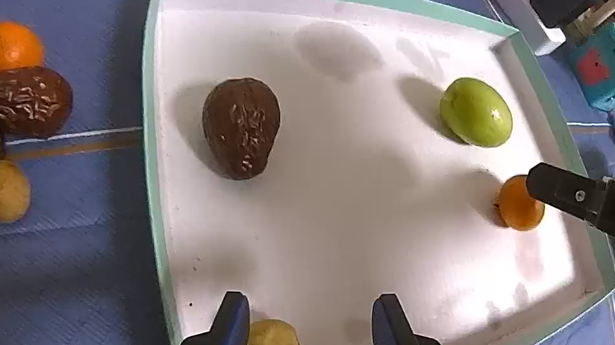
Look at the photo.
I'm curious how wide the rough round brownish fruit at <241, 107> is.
0.031 m.

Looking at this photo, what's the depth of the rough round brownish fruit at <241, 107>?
0.155 m.

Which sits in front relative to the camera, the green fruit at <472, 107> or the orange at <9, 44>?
The orange.

